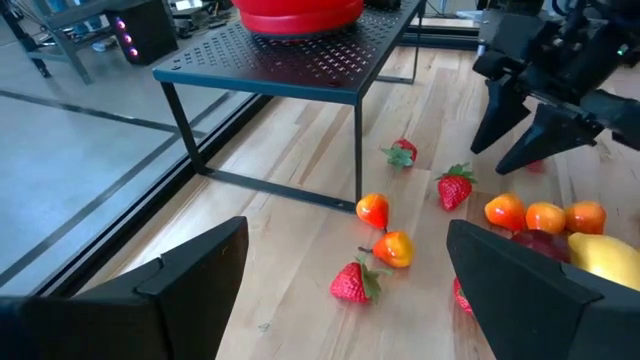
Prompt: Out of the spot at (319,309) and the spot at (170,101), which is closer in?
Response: The spot at (319,309).

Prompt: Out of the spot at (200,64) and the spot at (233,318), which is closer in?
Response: The spot at (233,318).

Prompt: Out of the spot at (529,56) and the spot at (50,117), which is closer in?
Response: The spot at (529,56).

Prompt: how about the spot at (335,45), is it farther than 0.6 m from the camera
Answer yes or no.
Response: No.

